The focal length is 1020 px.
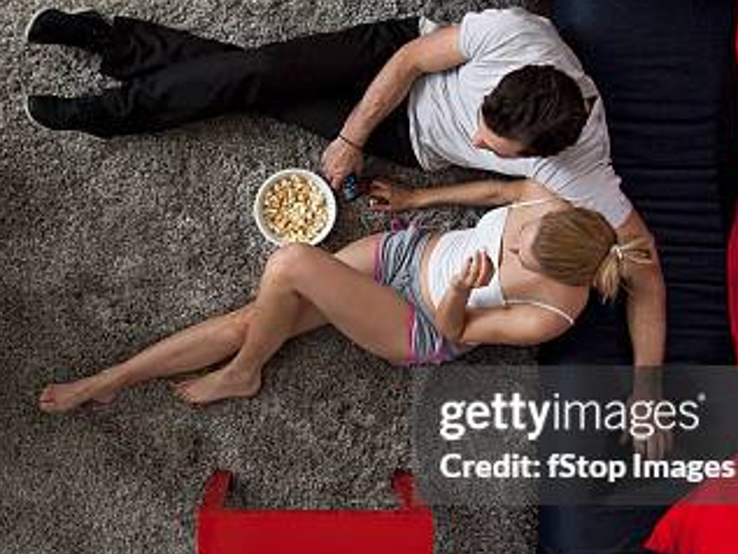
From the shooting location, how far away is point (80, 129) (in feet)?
8.61

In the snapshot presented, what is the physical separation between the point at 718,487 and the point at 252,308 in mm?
1187

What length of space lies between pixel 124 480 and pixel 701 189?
5.45ft

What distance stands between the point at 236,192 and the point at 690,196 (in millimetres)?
1149

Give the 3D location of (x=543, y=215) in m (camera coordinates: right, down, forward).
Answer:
(0.38, -0.14, 2.28)

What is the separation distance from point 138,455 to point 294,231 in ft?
2.41

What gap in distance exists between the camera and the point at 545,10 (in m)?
2.87

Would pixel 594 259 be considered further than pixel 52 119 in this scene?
No

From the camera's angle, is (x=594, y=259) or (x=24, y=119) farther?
(x=24, y=119)

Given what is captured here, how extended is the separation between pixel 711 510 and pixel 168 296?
4.69 ft

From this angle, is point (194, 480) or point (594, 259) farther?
point (194, 480)

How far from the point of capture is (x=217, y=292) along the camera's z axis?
2719mm

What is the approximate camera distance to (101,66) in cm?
263

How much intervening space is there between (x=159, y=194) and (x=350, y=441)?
2.76 ft

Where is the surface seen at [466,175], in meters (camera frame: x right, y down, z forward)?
(0.26, -0.27, 2.76)

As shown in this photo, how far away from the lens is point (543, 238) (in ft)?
7.19

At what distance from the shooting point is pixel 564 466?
2575 mm

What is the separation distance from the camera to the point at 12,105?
267cm

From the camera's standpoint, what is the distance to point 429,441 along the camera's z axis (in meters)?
2.78

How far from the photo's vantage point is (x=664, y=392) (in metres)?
2.53

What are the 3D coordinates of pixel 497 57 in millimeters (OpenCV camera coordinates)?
(284, -494, 2313)
